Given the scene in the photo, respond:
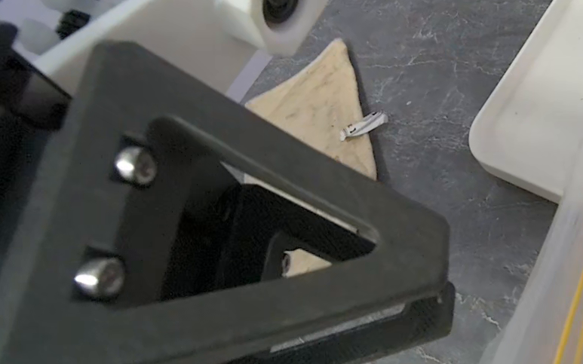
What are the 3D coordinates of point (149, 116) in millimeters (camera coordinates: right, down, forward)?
(-24, -11, 109)

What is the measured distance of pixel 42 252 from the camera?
0.097 metres

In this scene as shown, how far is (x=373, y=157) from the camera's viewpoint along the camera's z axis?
1.450ft

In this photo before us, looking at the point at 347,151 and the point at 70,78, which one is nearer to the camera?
the point at 70,78

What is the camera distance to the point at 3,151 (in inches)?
4.24

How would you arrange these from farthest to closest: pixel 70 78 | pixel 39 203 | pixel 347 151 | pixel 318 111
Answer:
1. pixel 318 111
2. pixel 347 151
3. pixel 70 78
4. pixel 39 203

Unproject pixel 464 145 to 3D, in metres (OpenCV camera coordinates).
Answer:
(0.133, -0.028, 0.377)

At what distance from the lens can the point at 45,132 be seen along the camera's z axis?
11.2 cm

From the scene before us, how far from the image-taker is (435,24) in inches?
18.78

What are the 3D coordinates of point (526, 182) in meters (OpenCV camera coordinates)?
(0.151, -0.001, 0.306)

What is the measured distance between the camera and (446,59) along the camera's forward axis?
441 mm

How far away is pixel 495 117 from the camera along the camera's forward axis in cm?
35.1

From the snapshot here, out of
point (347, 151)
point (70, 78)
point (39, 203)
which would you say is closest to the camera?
point (39, 203)

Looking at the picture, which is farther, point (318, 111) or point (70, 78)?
point (318, 111)

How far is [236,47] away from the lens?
0.492ft

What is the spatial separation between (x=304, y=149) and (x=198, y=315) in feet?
0.121

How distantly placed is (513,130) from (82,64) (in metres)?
0.296

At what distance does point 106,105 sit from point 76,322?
0.036m

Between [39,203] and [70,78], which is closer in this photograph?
[39,203]

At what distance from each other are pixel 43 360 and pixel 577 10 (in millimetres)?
394

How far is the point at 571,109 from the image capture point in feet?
1.044

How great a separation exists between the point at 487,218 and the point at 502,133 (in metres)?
0.061

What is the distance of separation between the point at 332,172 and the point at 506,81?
0.288 metres
